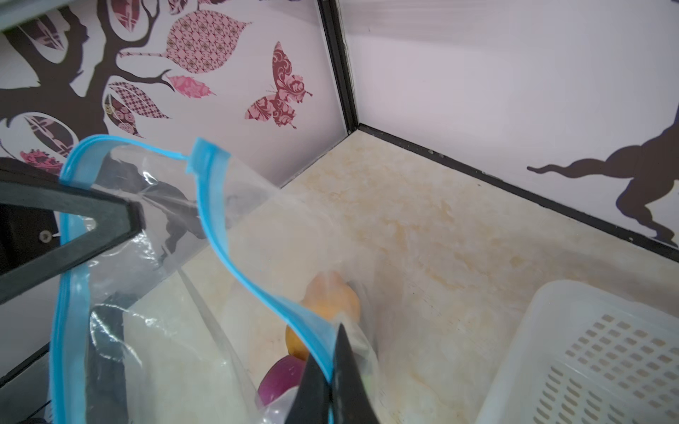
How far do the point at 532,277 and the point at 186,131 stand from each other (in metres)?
0.659

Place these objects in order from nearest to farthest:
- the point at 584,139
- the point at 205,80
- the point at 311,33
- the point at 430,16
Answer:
the point at 584,139
the point at 430,16
the point at 205,80
the point at 311,33

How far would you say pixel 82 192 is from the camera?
4.45 inches

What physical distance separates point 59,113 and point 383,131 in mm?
659

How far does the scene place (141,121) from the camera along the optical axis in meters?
0.447

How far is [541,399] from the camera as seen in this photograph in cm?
26.4

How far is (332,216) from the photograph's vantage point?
515 mm

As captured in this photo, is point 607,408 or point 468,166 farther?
point 468,166

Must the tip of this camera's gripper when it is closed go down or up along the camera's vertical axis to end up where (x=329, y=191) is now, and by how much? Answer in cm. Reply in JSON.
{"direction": "up", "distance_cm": 7.2}

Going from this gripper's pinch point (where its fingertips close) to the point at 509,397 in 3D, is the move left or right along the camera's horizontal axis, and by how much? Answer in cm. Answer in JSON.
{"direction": "right", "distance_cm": 15.3}

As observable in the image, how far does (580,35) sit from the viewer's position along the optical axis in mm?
300

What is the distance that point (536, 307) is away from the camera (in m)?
0.234

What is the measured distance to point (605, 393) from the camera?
0.254m

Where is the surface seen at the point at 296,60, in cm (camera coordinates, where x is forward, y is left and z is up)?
(57.5, 8.0, 31.9)

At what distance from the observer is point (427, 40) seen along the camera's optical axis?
44.5 cm

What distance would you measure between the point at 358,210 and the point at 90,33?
1.710 feet

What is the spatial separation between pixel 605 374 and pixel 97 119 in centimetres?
77.0

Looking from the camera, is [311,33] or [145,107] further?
[311,33]

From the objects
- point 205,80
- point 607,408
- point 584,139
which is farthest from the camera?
point 205,80

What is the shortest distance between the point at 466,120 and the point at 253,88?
1.514 feet

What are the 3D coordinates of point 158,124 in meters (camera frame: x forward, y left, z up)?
(0.465, 0.336, 0.140)

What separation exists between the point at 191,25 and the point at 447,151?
0.571 m

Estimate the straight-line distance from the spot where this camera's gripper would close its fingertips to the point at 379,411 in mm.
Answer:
285

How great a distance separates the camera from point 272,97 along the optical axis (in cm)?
57.8

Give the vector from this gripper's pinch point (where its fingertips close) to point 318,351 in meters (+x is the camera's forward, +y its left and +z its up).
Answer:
(-0.019, 0.002, 0.006)

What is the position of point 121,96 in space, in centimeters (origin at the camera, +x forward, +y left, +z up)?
(41.6, 36.6, 17.1)

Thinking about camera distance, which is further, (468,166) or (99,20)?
(468,166)
